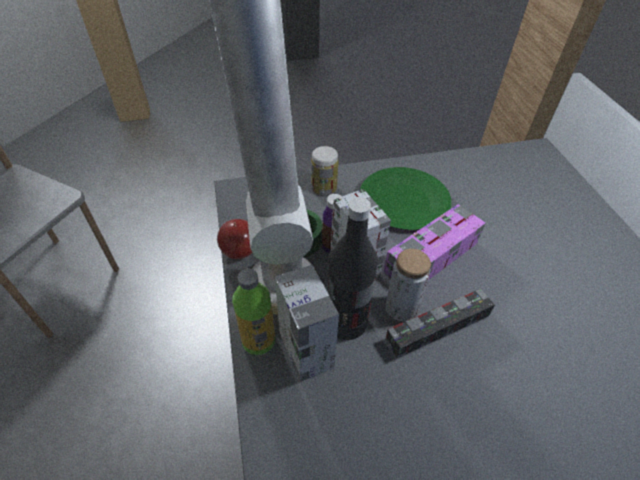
camera range to the box located at (307, 321) ... 64.1 centimetres
the plate located at (408, 196) depth estimate ... 106.7 centimetres
depth of the bottle located at (353, 272) ... 67.3 centimetres
lens-to-jar located at (407, 284) distance ... 75.4 centimetres
the spot at (181, 471) depth estimate ... 151.9 centimetres
the spot at (54, 107) distance to camera ... 289.1 centimetres
